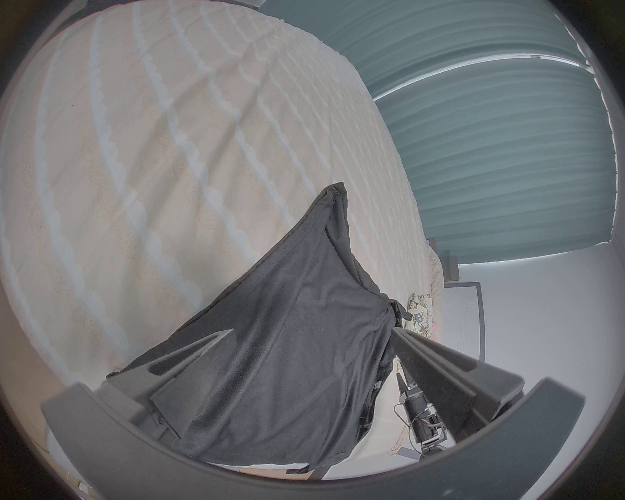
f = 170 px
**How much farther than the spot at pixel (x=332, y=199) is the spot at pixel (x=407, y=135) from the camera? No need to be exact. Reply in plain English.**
Around 79 cm, I think.

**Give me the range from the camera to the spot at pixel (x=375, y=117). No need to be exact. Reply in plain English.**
The camera is 71 cm from the spot at pixel (x=375, y=117).

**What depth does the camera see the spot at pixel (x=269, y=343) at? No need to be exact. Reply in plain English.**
The spot at pixel (x=269, y=343) sits about 18 cm away.

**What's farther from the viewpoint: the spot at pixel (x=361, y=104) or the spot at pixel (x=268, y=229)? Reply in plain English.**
The spot at pixel (x=361, y=104), I'd say.

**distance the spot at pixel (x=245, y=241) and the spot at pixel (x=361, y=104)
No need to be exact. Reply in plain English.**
It comes to 79 cm.

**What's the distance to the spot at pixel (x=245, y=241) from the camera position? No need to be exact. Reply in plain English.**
It's roughly 18 cm from the lens.

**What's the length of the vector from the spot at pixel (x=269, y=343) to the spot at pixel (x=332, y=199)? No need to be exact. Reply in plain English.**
Roughly 24 cm.

